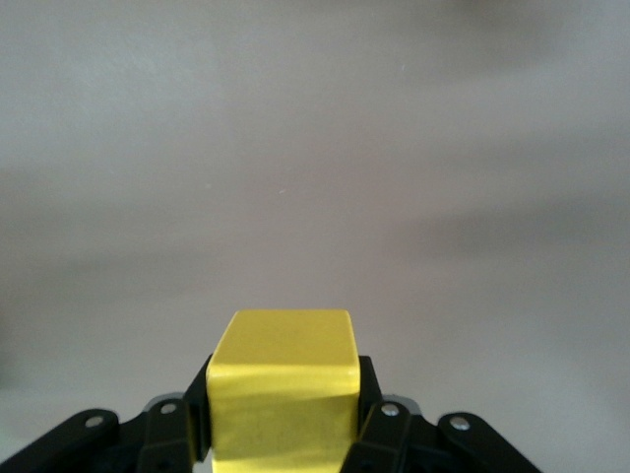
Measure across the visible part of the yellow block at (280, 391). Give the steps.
Physical size ~ 5.4 cm
Edge pixels: (208, 391), (358, 391)
Size in pixels = 358 - 208 = 150 px
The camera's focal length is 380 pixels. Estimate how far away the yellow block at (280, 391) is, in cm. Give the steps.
Distance from the camera = focal length * physical size / size in pixels = 380 * 5.4 / 150 = 13.7 cm
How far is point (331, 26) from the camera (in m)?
0.428
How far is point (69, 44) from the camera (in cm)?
45.0
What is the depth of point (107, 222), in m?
0.529
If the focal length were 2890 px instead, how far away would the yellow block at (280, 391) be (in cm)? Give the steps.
Distance from the camera = focal length * physical size / size in pixels = 2890 * 5.4 / 150 = 104.0 cm
